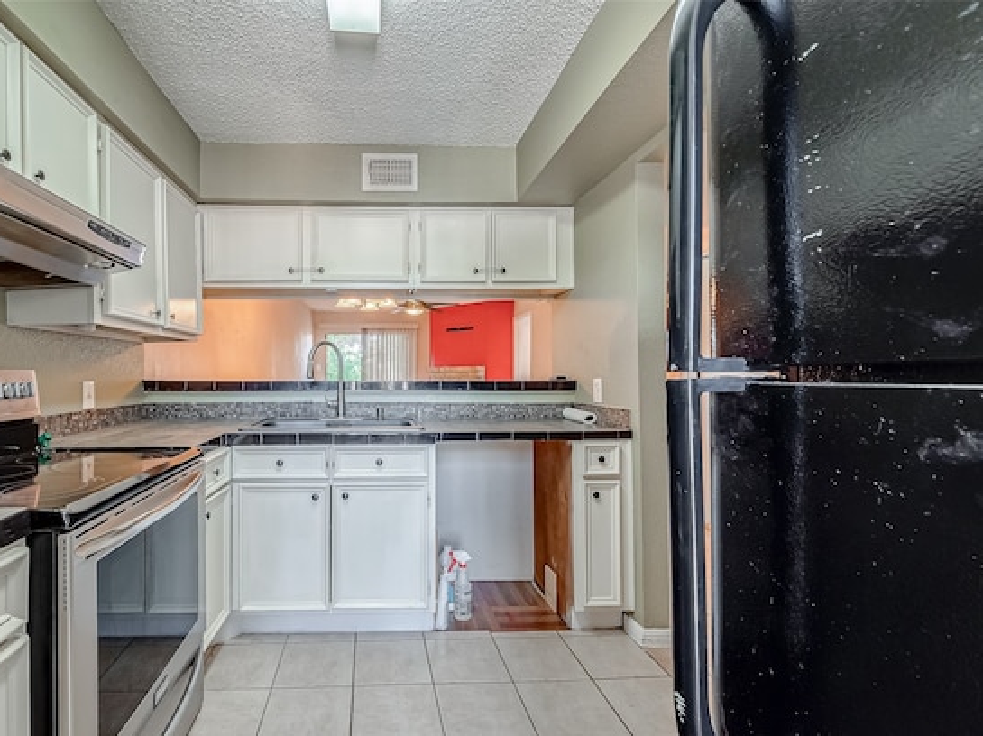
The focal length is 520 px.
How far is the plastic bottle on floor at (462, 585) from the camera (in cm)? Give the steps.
Edges: (462, 550), (462, 621)
Physical size ≈ 35.0 cm
Apparent size = 621 − 550 = 71 px
Distance = focal length × physical size / apparent size = 520 × 35.0 / 71 = 256.3 cm
